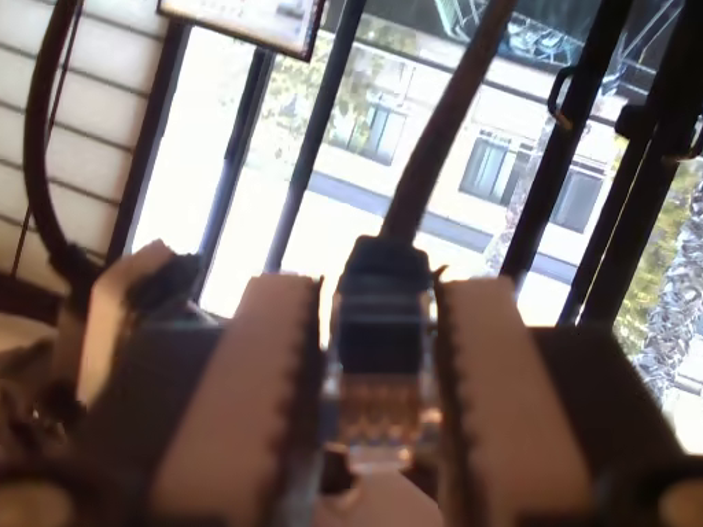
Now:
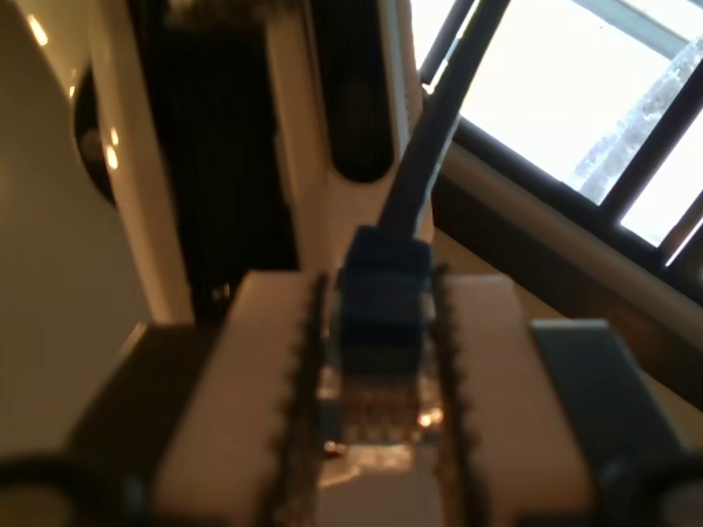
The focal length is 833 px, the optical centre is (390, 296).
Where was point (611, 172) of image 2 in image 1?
hidden
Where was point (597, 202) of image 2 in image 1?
hidden
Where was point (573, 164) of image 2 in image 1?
hidden
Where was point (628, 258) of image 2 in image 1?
hidden
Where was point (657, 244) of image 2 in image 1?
hidden
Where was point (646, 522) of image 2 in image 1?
on the gripper
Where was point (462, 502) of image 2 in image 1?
on the gripper
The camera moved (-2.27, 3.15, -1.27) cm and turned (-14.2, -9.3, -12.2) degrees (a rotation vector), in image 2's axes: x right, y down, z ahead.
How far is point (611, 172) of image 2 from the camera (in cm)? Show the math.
In image 1: hidden, so can't triangulate
Depth ≈ 211.6 cm
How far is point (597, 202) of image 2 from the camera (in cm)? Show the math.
In image 1: hidden, so can't triangulate
Depth ≈ 212.0 cm
